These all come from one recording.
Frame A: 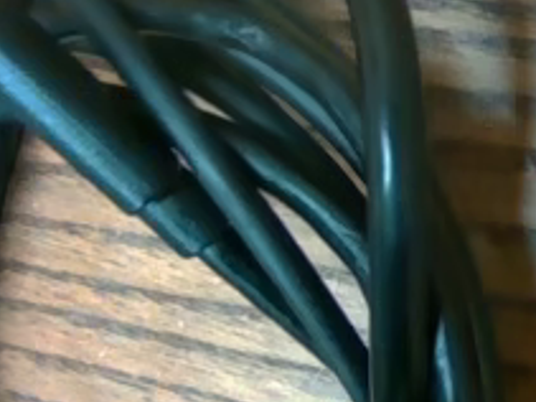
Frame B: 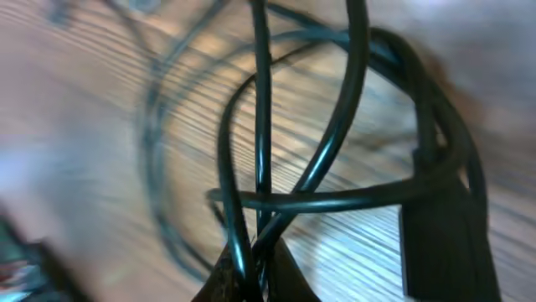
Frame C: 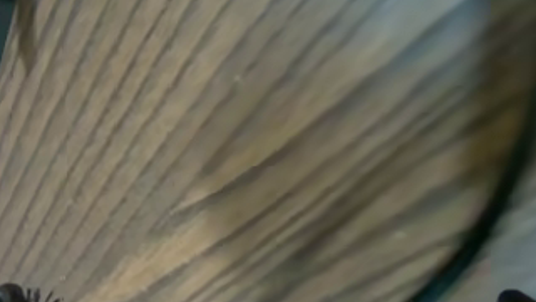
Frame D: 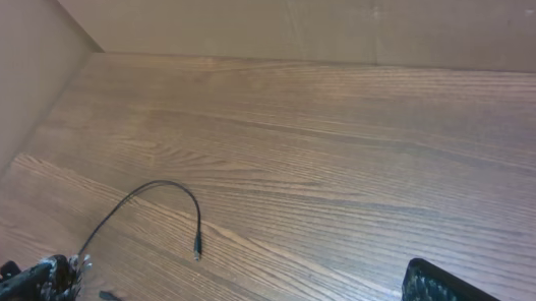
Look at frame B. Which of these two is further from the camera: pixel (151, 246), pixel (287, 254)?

pixel (151, 246)

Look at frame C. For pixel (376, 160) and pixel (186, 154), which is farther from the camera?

pixel (186, 154)

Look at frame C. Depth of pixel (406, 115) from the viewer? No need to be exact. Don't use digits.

thirteen centimetres

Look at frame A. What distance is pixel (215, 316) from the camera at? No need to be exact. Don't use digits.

eleven centimetres

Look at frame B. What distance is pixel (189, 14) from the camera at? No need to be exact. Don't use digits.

sixteen centimetres

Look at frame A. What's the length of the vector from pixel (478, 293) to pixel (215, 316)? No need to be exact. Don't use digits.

four centimetres

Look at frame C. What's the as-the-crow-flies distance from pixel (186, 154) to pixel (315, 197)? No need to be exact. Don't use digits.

four centimetres

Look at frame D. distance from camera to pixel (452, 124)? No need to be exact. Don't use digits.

fifty-two centimetres

